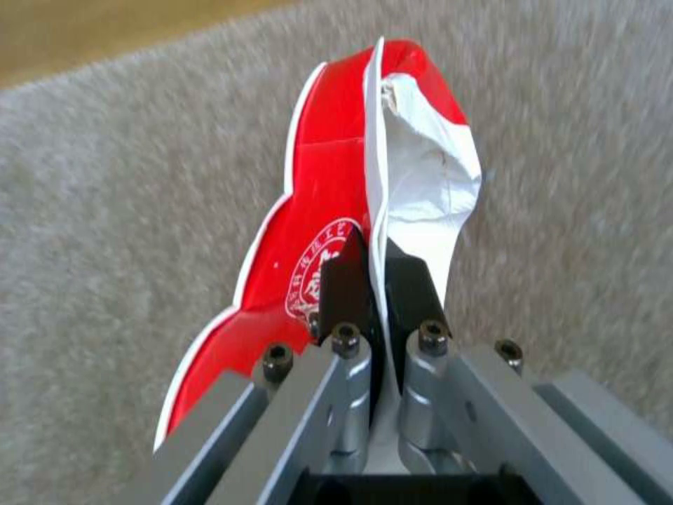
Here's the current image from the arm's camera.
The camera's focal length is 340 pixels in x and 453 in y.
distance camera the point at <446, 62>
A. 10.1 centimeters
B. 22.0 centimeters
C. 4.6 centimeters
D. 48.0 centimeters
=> B.
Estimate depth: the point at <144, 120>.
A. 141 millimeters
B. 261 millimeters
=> B.
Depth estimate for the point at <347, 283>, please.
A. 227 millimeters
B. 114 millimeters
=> B.
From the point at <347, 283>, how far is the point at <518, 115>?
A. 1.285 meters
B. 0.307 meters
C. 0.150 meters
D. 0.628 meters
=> C.
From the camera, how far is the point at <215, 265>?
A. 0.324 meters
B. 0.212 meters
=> B.
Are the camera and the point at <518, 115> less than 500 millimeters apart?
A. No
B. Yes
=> B.
